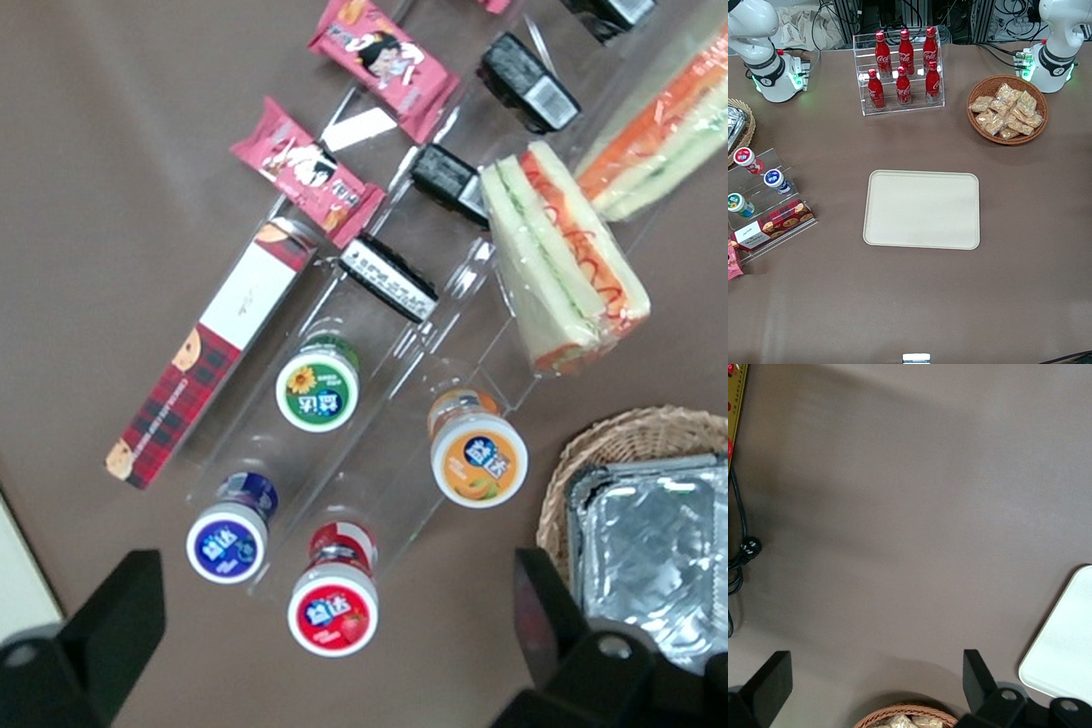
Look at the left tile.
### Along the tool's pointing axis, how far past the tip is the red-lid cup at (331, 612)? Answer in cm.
Approximately 20.7cm.

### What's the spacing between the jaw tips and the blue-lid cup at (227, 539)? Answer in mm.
The gap is 305mm.

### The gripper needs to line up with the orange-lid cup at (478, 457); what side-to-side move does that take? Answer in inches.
2.5in to the right, more or less.

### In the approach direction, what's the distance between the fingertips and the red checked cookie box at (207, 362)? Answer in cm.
32.0cm more.

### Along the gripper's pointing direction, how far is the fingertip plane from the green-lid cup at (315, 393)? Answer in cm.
Looks like 25.8cm.

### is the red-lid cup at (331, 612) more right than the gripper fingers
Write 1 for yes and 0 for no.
0

